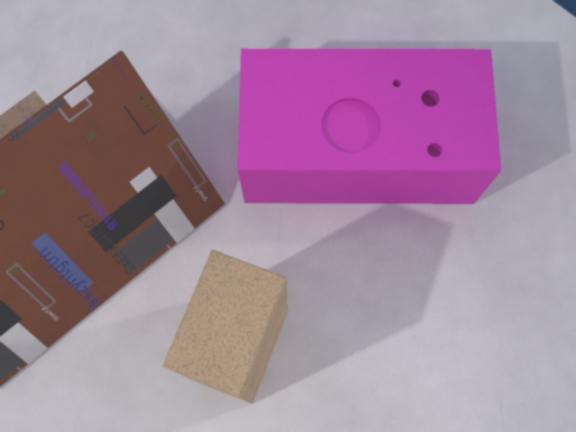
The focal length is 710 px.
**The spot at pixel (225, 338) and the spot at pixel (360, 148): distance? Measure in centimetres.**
12 centimeters

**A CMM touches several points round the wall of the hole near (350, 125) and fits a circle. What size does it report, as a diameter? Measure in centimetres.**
3 centimeters

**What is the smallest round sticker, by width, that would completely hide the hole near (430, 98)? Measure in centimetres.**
1 centimeter

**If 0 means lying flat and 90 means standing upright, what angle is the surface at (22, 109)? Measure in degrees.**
0°

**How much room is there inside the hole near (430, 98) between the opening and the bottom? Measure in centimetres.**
1 centimeter

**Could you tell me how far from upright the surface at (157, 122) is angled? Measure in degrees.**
35°

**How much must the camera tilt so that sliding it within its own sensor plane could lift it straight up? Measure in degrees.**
74°

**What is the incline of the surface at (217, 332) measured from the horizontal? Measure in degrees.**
0°

